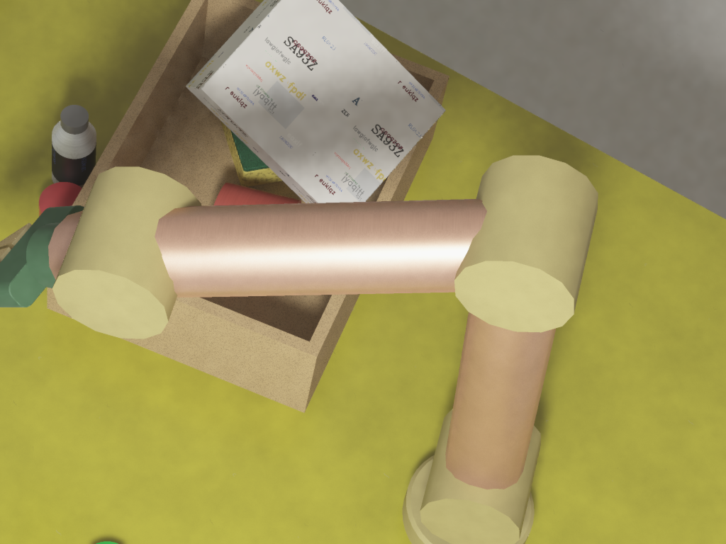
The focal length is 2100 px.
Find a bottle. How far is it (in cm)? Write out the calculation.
Pixel: (73, 146)
Edge pixels: (52, 146), (96, 146)
Span in pixels = 96 - 52 = 44 px
Actual span ~ 4.7 cm
Distance = focal length * actual span / span in pixels = 2100 * 4.7 / 44 = 224.3 cm
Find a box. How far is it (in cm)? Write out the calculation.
Pixel: (316, 98)
Edge pixels: (242, 24), (392, 170)
Span in pixels = sqrt((392 - 242)**2 + (170 - 24)**2) = 209 px
Actual span ~ 22.2 cm
Distance = focal length * actual span / span in pixels = 2100 * 22.2 / 209 = 223.1 cm
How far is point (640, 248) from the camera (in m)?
2.403
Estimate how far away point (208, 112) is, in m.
2.422
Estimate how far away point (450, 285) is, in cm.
175.1
